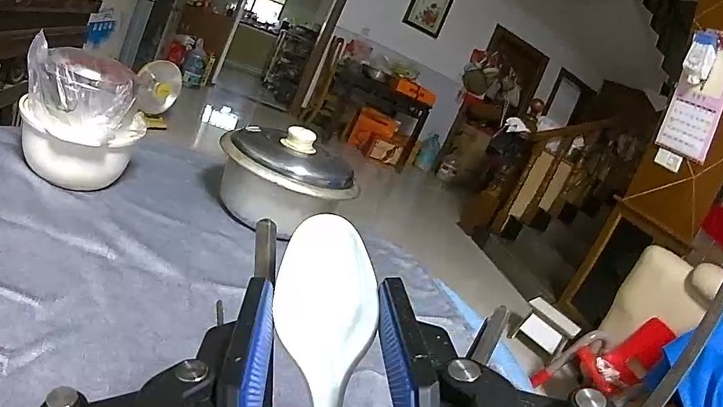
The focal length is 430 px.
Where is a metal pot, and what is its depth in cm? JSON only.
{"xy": [280, 178], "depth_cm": 55.3}
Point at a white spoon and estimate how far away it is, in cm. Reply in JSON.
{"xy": [326, 301], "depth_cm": 11.8}
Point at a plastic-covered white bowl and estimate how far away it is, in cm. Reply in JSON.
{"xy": [70, 165], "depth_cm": 45.9}
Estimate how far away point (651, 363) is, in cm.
121.0
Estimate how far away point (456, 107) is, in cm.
510.0
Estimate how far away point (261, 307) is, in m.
0.108
